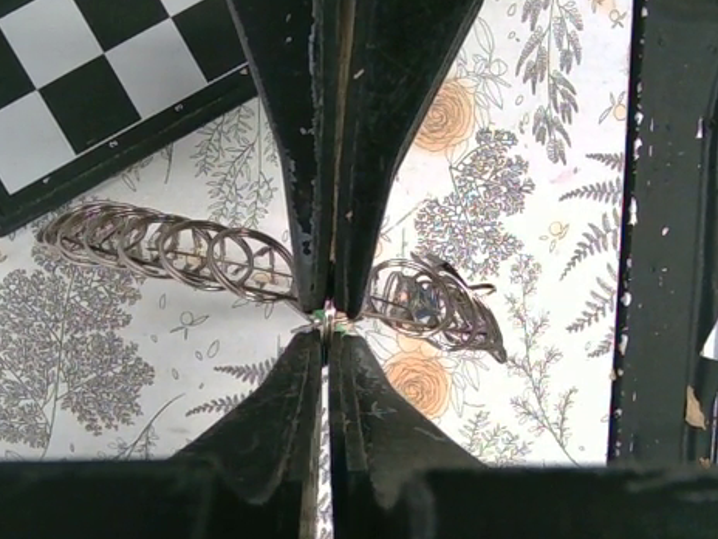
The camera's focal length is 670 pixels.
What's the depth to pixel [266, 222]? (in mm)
344 mm
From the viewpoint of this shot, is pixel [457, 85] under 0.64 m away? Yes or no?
yes
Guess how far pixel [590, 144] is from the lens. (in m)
0.365 m
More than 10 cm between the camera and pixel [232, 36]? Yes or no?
yes
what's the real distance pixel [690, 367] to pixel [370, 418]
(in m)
0.345 m
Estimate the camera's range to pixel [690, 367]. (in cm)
38.1 cm
